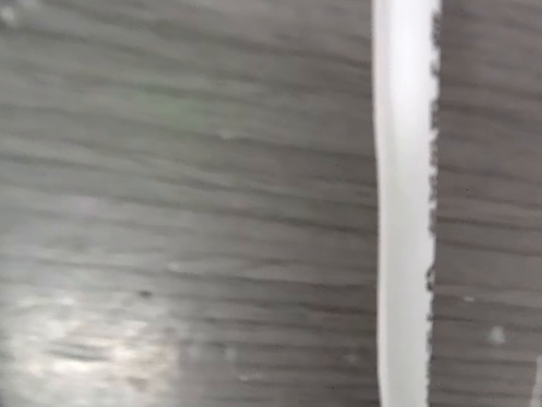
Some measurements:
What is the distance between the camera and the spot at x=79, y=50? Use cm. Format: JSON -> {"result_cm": 7.6}
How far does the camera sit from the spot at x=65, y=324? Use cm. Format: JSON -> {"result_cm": 8.6}
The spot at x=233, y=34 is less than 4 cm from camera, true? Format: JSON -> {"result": false}
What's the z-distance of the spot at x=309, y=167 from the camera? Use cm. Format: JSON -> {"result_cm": 7.7}
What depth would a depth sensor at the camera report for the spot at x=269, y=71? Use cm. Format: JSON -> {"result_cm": 7.4}
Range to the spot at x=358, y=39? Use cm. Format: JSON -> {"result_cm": 7.1}
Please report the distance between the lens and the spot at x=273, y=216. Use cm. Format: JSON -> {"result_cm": 7.9}
